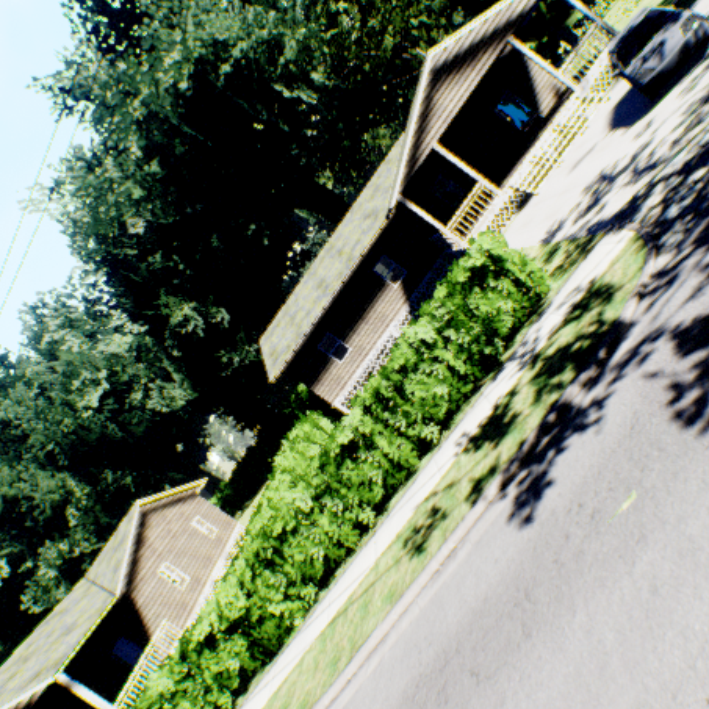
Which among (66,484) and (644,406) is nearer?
(644,406)

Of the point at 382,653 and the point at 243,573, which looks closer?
the point at 382,653

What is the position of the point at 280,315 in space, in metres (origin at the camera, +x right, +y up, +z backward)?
(-4.59, 2.49, -31.00)

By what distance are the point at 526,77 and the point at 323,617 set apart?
25389 mm

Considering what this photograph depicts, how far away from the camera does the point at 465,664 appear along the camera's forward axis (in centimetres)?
620

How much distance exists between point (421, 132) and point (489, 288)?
11.8m

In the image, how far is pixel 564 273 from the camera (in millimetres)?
11528

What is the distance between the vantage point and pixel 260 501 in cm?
1744

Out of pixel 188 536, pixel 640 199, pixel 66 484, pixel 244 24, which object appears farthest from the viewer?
pixel 66 484

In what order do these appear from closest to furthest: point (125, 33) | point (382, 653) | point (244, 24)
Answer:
1. point (382, 653)
2. point (244, 24)
3. point (125, 33)

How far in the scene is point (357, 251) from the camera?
83.1ft

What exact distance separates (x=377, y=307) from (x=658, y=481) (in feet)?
70.8

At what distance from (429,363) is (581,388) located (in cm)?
426

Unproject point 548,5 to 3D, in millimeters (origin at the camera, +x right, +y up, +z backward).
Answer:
(15392, 27768, -39085)

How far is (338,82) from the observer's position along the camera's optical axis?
1415 inches

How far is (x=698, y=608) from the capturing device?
411 cm

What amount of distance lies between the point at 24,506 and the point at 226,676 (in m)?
52.7

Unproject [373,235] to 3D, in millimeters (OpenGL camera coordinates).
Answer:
(920, 5928, -24594)

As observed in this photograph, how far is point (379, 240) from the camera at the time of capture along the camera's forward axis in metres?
25.9

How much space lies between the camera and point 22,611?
68150 mm

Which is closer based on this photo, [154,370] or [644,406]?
[644,406]

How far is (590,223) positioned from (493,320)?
360 centimetres

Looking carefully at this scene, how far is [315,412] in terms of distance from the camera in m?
27.5
